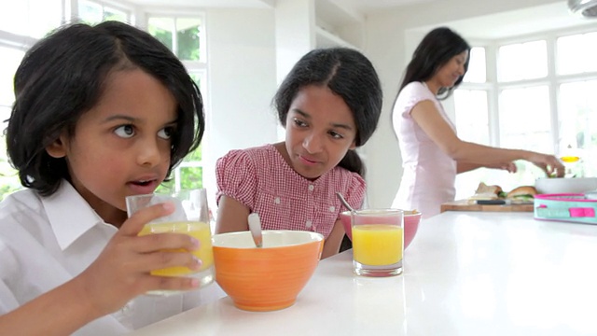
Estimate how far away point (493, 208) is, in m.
1.65
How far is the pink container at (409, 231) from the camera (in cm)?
84.2
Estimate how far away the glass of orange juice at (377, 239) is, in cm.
71.1
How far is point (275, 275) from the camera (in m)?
0.53
